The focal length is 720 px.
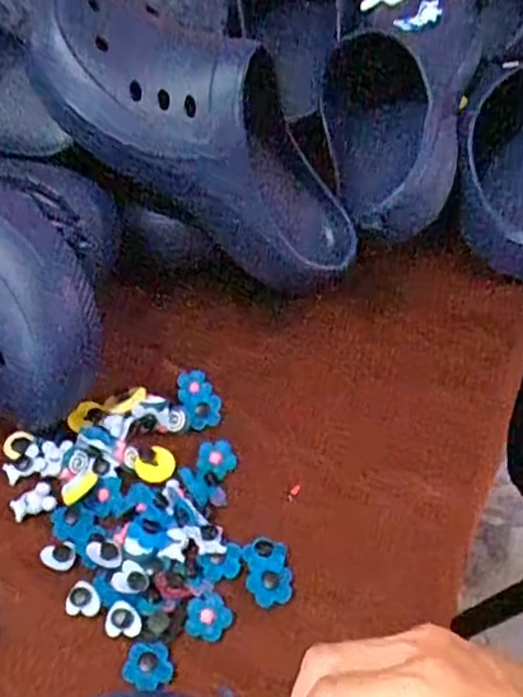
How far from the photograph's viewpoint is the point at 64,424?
1.541 feet

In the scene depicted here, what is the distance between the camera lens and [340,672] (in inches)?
11.36

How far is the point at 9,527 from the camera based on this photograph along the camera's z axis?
43.2 cm

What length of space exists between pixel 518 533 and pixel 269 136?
0.88 meters

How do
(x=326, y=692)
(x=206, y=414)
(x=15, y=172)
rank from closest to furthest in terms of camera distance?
1. (x=326, y=692)
2. (x=206, y=414)
3. (x=15, y=172)

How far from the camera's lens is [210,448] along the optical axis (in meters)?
0.46

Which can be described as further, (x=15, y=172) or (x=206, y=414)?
(x=15, y=172)

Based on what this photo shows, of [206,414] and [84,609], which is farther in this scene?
[206,414]

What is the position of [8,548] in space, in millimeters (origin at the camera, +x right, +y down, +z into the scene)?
(-151, 120, 423)

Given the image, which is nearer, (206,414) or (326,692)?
(326,692)

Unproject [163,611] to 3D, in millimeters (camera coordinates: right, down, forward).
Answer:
(-53, 143, 387)

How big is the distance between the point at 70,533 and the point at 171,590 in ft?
0.24

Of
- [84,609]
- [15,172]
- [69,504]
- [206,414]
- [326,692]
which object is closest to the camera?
[326,692]

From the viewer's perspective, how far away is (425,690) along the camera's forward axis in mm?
273

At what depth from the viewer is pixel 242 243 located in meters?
0.54

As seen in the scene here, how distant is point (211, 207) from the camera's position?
1.695 ft

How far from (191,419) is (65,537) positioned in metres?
0.11

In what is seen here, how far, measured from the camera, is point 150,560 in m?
0.40

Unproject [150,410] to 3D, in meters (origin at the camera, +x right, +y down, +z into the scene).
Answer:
(-0.072, 0.040, 0.469)

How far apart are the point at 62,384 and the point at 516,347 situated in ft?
1.28

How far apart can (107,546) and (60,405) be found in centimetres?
10.4

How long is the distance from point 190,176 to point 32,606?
11.51 inches

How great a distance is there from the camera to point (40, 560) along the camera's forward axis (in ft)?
1.35
